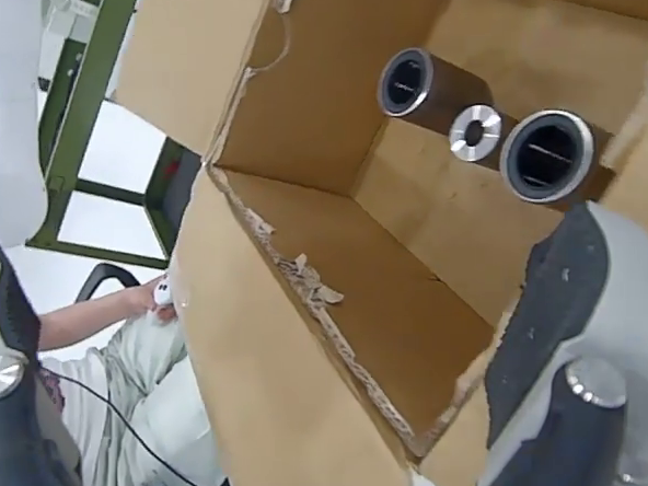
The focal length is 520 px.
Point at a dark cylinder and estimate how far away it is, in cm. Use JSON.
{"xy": [424, 90], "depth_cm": 36.1}
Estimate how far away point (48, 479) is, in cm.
6.6
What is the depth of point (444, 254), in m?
0.41
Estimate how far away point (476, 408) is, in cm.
19.5
